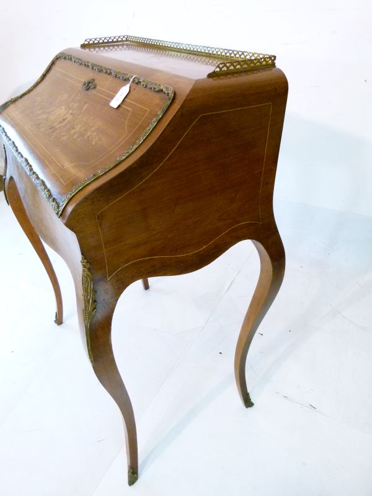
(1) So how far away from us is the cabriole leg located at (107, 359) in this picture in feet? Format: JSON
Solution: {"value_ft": 3.9}
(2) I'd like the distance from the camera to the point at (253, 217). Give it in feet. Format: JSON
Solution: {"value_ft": 4.2}
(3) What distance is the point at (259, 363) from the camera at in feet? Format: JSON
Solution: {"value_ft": 5.6}
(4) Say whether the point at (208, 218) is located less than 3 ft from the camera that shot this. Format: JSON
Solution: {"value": false}
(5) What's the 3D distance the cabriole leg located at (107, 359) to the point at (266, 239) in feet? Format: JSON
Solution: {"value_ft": 1.4}
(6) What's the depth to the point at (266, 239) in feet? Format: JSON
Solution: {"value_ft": 4.3}
